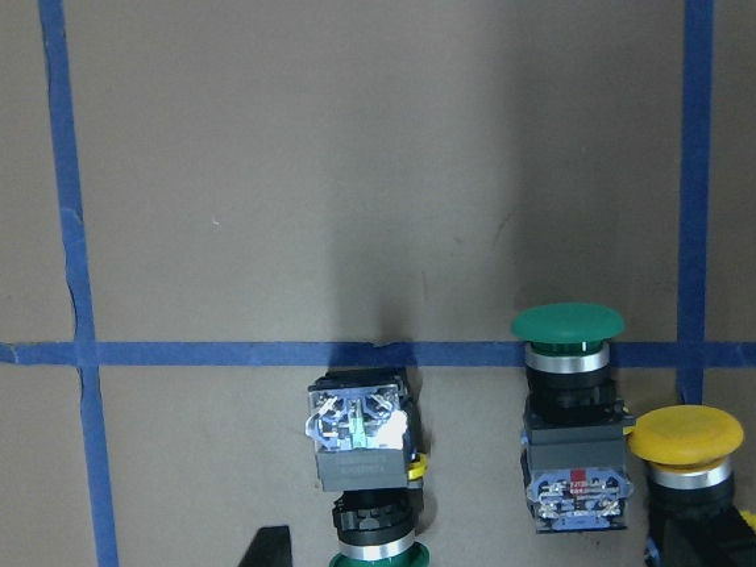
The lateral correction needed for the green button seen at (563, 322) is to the right.
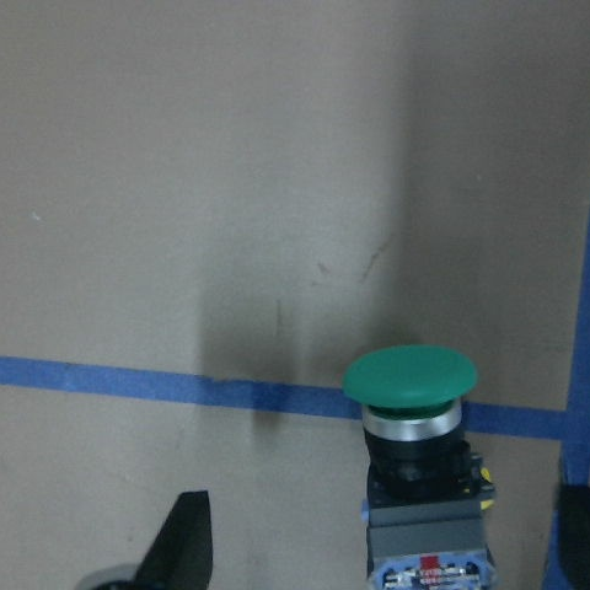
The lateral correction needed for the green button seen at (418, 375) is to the right.
